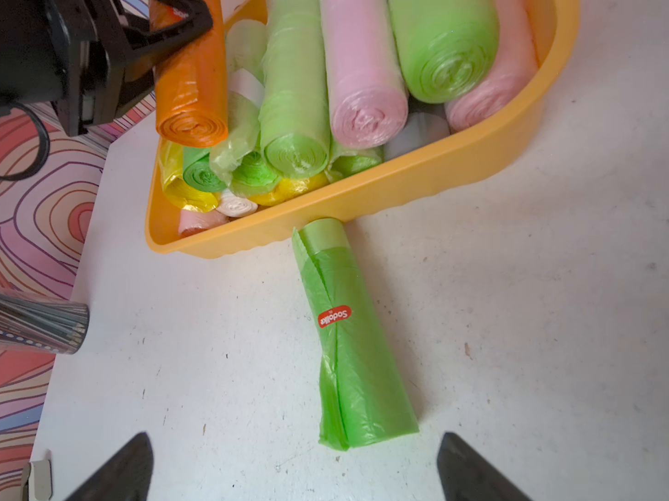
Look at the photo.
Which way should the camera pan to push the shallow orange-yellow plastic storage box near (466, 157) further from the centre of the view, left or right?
Left
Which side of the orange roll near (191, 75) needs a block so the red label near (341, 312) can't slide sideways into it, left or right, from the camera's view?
Right
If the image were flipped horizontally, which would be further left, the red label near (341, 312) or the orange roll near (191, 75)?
The red label
